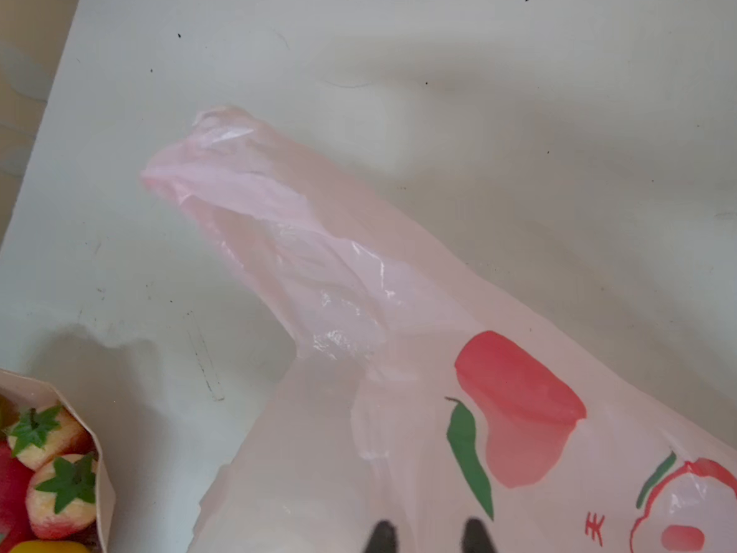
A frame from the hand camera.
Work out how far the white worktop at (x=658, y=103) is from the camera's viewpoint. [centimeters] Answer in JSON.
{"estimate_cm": 31.9}
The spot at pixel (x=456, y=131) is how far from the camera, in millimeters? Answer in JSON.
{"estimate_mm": 374}
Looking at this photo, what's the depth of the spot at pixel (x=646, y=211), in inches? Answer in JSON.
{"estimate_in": 12.0}
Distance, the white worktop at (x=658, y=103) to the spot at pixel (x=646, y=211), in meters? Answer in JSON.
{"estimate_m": 0.084}
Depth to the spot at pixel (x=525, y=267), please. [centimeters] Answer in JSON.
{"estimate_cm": 32.7}
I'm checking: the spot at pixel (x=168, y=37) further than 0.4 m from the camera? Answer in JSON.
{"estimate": true}
